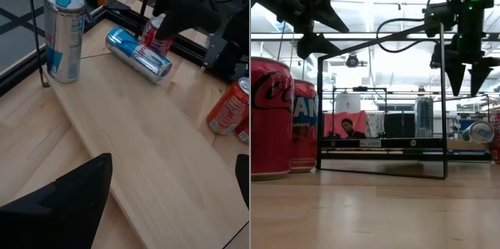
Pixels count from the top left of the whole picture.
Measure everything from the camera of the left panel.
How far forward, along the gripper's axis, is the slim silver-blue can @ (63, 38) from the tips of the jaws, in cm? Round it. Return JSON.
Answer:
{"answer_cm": 25}
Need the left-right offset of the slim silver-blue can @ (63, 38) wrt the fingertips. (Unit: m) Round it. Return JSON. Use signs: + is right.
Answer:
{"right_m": -0.14}
